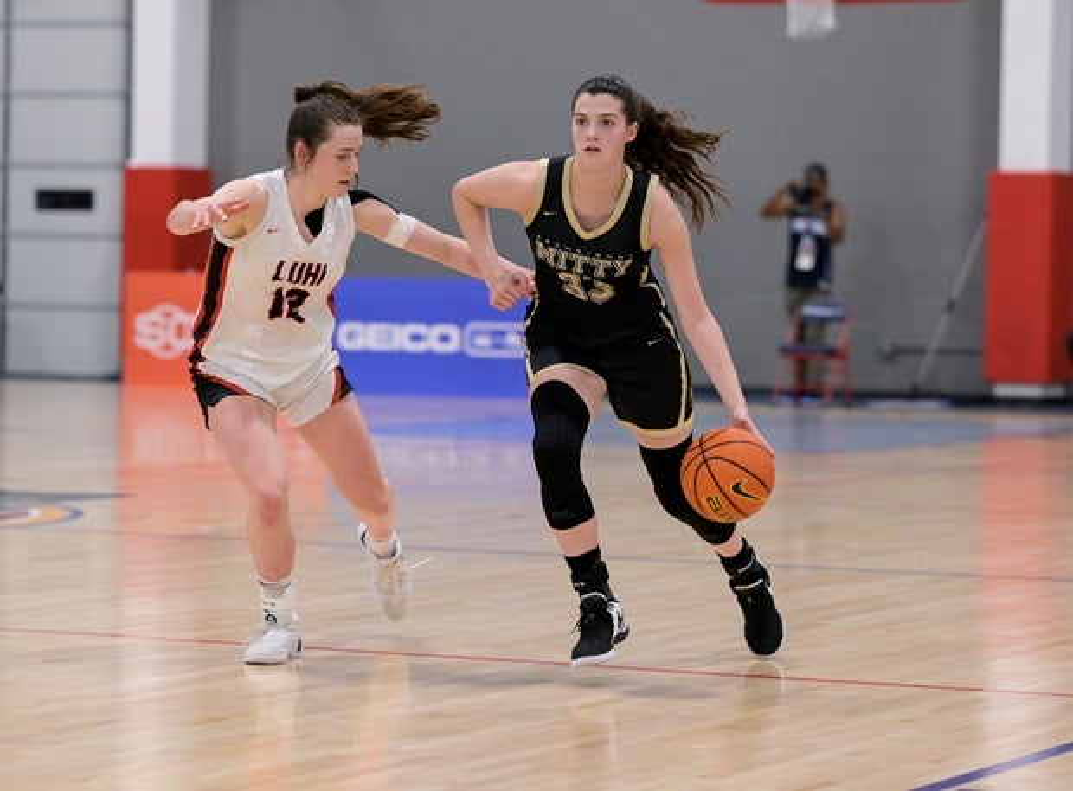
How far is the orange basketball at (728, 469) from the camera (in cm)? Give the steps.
Edges: (728, 426), (728, 523)
Physical size ~ 27.6 cm
Apparent size = 523 - 426 = 97 px
Focal length ~ 3590 px
Distance from the camera = focal length * physical size / apparent size = 3590 * 27.6 / 97 = 1021.5 cm
